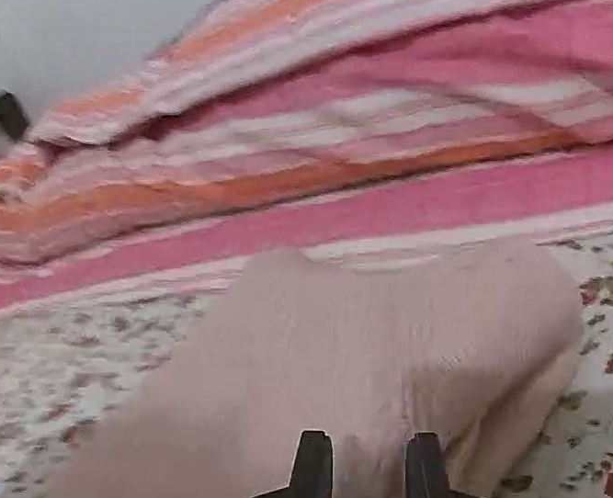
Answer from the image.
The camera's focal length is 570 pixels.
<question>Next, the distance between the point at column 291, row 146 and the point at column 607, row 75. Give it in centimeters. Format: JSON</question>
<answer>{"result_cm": 25.4}</answer>
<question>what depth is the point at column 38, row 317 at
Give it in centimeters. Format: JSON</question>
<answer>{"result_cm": 63.7}</answer>
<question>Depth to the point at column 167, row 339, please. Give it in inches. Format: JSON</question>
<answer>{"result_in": 17.0}</answer>
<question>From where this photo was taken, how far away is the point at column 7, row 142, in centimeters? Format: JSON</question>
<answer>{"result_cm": 124.5}</answer>
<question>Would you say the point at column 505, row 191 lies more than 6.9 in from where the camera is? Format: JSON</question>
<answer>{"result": true}</answer>
